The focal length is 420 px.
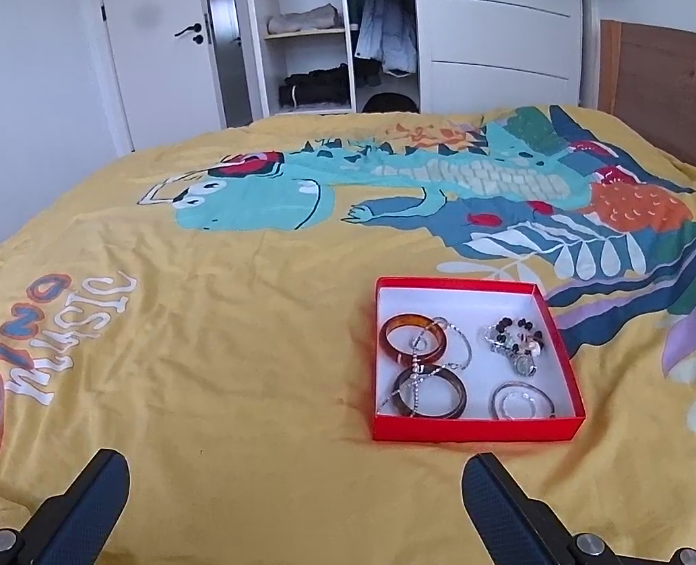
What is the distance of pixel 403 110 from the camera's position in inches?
80.52

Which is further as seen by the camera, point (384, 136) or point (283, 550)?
point (384, 136)

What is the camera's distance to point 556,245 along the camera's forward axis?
0.620 m

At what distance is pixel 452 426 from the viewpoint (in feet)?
1.109

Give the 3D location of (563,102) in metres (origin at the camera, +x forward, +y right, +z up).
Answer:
(1.572, 0.984, 0.831)

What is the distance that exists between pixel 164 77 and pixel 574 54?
80.39 inches

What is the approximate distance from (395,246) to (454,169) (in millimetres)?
382

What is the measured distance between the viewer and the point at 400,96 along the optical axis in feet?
6.829

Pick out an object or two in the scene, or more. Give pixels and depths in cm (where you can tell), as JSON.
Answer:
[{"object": "yellow bedspread", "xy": [260, 350], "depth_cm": 45.8}, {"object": "beaded bracelet", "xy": [516, 337]}, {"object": "red tray", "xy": [476, 427], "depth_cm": 33.6}, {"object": "clear bangle", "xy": [523, 402]}, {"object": "silver chain", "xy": [422, 374]}]

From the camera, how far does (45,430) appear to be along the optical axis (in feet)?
1.114

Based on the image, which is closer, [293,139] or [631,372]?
[631,372]

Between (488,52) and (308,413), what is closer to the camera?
(308,413)

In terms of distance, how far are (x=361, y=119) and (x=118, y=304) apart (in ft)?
3.394

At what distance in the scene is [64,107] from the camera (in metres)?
1.790

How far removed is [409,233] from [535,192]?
353 millimetres

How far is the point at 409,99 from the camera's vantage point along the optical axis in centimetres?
208.0

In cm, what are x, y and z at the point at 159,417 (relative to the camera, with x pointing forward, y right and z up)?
(37.0, -18.8, -13.3)

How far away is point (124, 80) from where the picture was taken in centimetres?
205.2
